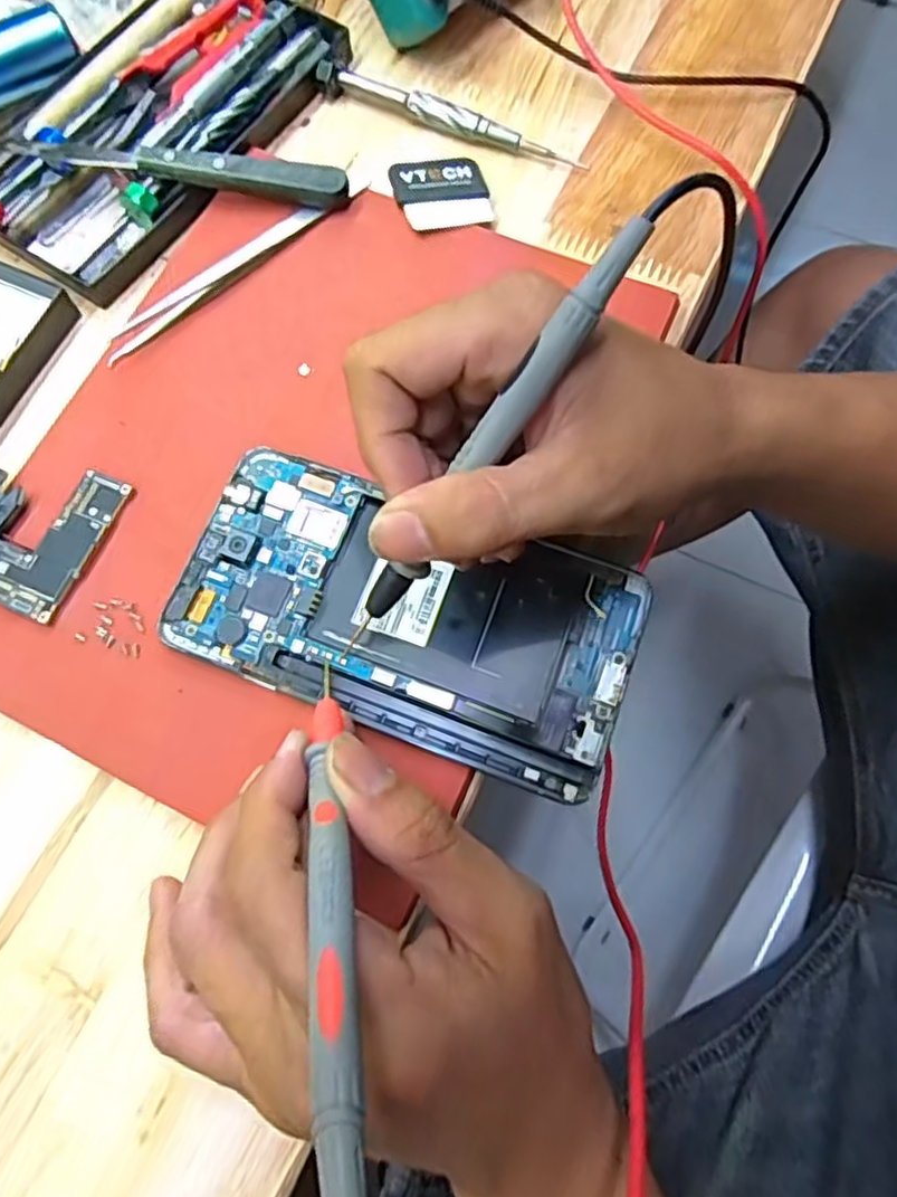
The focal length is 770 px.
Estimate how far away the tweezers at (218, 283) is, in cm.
30.8
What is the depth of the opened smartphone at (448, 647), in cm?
25.4
